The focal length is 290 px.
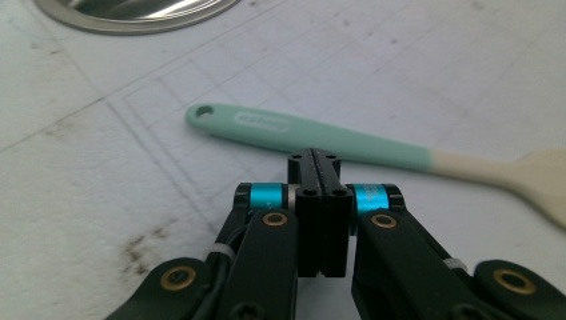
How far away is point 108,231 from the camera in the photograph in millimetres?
106

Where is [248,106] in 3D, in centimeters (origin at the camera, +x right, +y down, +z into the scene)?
(-1.6, -2.6, 13.9)

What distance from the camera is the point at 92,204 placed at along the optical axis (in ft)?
0.36

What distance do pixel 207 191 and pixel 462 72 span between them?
148 millimetres

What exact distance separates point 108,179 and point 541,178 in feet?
0.60

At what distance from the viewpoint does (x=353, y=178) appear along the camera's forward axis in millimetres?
111

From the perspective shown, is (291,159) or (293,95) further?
(293,95)

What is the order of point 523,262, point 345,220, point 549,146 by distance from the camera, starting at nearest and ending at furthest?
point 345,220, point 523,262, point 549,146

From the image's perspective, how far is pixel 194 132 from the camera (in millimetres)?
130

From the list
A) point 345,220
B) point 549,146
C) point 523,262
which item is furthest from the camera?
point 549,146

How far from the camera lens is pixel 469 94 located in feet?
0.49

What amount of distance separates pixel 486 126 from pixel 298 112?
9.1 cm

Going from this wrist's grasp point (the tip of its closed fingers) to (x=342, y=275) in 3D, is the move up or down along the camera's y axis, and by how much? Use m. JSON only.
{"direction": "down", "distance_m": 0.024}

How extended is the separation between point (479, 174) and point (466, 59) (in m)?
0.08

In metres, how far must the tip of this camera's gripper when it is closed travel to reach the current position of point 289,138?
0.02

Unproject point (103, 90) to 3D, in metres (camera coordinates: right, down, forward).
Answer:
(-0.088, -0.034, 0.140)

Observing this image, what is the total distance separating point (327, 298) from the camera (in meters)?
0.10

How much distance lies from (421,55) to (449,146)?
0.06 metres

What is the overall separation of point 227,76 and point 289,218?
102 millimetres

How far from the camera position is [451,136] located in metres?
0.14

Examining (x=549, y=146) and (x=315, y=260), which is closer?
(x=315, y=260)

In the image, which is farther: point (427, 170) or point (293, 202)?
point (427, 170)

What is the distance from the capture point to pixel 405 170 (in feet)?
0.41

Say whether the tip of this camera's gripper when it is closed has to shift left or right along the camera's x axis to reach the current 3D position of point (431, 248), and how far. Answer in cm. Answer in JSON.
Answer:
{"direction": "right", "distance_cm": 2.3}

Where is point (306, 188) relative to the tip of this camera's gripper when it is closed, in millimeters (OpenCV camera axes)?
(-3, 0, -36)

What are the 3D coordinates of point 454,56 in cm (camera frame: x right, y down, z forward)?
(9.7, -5.9, 16.3)

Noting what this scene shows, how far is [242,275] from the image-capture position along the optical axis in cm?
5.2
